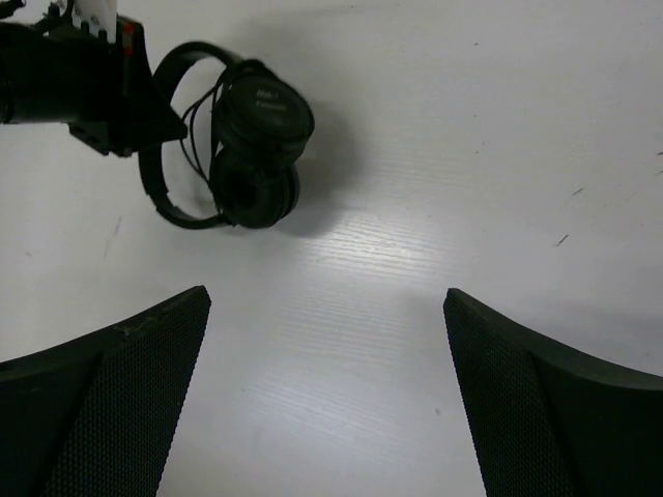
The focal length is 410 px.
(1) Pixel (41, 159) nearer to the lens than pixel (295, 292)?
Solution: No.
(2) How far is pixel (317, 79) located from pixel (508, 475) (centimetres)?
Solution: 34.7 cm.
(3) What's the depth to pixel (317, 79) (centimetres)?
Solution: 36.8 cm.
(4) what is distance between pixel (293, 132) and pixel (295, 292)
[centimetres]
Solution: 14.7 cm.
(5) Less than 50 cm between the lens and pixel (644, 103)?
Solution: Yes.
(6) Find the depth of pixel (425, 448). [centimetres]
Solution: 31.6 cm.
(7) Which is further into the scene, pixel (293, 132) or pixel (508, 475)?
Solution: Pixel (293, 132).
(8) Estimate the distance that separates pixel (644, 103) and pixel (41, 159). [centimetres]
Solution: 61.0 cm.
